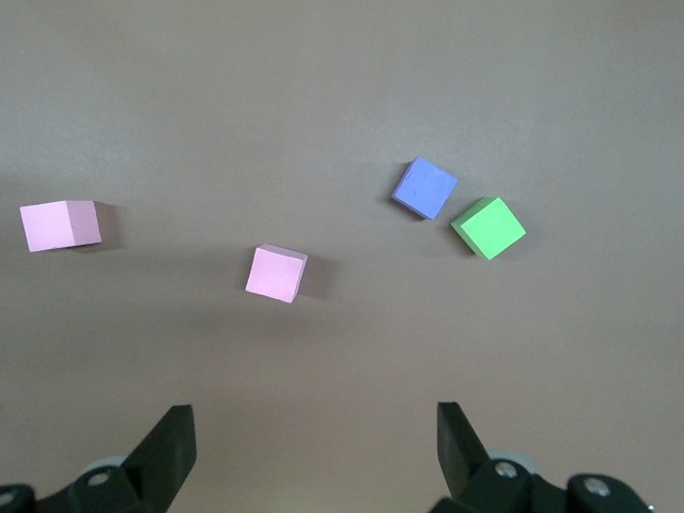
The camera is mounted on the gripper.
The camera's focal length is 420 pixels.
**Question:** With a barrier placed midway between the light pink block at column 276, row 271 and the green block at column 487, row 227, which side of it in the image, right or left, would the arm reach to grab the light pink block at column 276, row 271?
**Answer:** Left

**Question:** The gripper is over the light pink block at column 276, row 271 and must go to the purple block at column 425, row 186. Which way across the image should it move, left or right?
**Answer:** Right

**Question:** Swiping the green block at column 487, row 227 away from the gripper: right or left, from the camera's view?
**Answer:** Right

